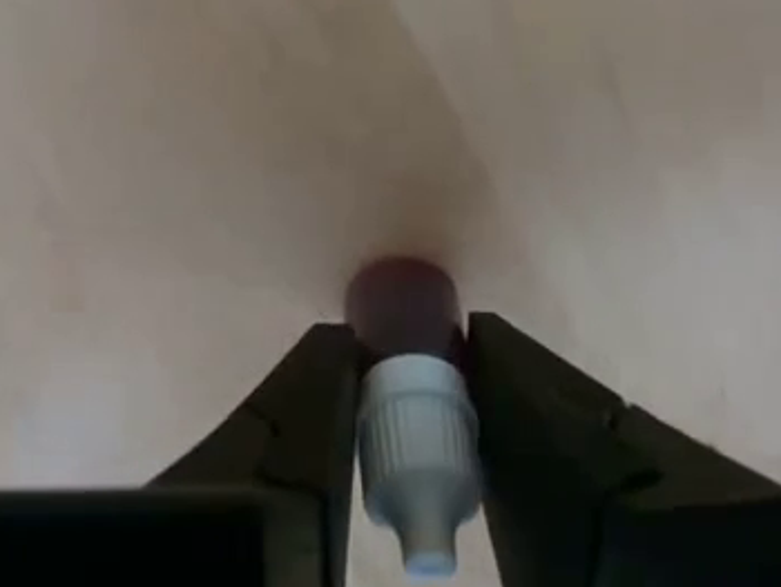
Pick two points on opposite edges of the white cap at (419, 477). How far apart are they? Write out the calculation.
Physical size ≈ 2.4 cm
Edges: (414, 355), (423, 573)
Size in the image = √((423 - 414)² + (573 - 355)²) = 218 px
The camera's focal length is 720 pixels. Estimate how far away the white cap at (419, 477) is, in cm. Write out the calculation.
Depth = focal length × physical size / size in the image = 720 × 2.4 / 218 = 7.9 cm
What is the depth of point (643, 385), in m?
0.119
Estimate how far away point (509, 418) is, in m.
0.080
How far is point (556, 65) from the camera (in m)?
0.097
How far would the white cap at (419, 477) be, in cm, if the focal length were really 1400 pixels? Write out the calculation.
Depth = focal length × physical size / size in the image = 1400 × 2.4 / 218 = 15.4 cm
